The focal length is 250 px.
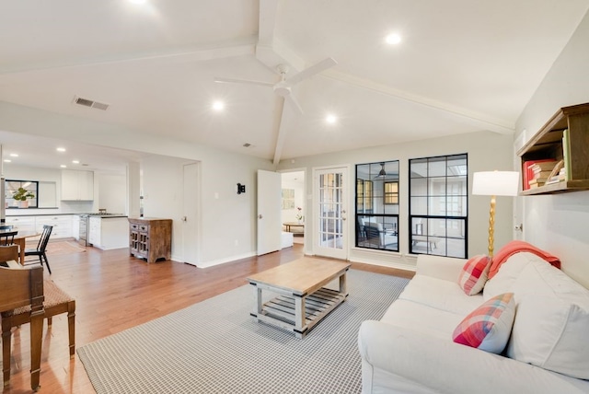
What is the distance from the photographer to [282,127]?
441cm

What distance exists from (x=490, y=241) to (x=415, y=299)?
163 centimetres

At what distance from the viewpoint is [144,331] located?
92.6 inches

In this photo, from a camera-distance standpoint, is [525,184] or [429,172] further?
[429,172]

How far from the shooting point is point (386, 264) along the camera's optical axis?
465 centimetres

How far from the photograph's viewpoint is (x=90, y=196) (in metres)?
8.29

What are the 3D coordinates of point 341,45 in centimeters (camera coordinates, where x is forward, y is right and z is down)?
(231, 44, -141)

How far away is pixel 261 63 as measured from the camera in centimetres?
273

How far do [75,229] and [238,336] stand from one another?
27.5 ft

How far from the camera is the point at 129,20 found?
1.96 meters

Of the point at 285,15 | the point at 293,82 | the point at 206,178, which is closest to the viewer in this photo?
the point at 285,15

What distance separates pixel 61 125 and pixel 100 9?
78.8 inches

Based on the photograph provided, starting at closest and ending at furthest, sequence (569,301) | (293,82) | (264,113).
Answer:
(569,301) → (293,82) → (264,113)

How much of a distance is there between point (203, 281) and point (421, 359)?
3.42m

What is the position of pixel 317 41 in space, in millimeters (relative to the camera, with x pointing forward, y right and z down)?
(2334, 221, -1459)

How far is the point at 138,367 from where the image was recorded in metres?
1.86

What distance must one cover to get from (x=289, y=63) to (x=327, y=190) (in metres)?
3.23

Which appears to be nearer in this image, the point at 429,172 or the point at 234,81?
the point at 234,81

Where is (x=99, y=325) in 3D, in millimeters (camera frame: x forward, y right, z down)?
(2471, -1938, 1278)

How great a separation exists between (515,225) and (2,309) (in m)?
5.09

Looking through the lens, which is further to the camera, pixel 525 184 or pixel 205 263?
pixel 205 263

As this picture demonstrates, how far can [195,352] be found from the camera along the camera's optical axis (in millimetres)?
2053

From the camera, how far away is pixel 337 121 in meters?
4.10
